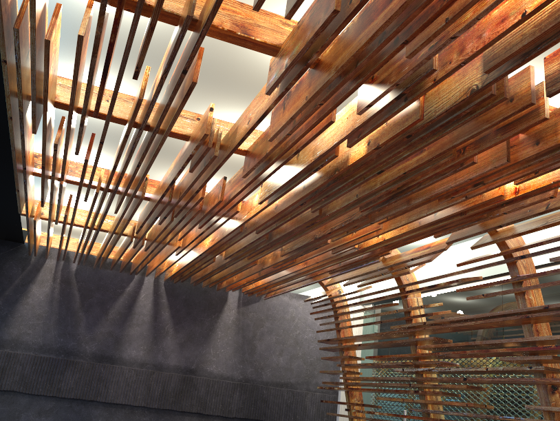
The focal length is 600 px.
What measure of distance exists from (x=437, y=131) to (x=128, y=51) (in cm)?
164

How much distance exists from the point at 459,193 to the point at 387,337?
118 inches

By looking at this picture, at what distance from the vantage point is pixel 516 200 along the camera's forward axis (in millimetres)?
3965

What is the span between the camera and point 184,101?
3155mm

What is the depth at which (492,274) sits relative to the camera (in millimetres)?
6730

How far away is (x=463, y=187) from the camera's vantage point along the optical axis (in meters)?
3.86

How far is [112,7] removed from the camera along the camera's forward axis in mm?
3534

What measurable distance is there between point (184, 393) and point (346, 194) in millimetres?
5024

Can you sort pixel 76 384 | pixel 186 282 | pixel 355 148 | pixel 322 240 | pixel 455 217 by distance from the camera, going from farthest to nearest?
1. pixel 186 282
2. pixel 76 384
3. pixel 322 240
4. pixel 455 217
5. pixel 355 148

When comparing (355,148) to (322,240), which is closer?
(355,148)

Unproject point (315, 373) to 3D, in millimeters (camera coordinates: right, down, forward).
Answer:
(527, 2365, 9209)

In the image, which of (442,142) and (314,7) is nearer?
(314,7)

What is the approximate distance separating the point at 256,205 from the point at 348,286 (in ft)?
16.5

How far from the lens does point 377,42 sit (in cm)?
245

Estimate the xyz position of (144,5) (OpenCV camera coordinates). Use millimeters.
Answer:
(-616, -927, 2673)

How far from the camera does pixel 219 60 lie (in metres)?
3.97

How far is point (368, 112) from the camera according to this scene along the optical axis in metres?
3.10

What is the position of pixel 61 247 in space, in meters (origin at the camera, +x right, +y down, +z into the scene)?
(-2.69, 0.43, 7.61)

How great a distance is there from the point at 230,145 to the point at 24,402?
18.5ft

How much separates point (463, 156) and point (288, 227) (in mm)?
2250

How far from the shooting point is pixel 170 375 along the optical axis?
333 inches

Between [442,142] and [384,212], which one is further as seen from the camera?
[384,212]

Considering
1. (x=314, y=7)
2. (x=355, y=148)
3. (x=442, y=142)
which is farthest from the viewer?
(x=355, y=148)
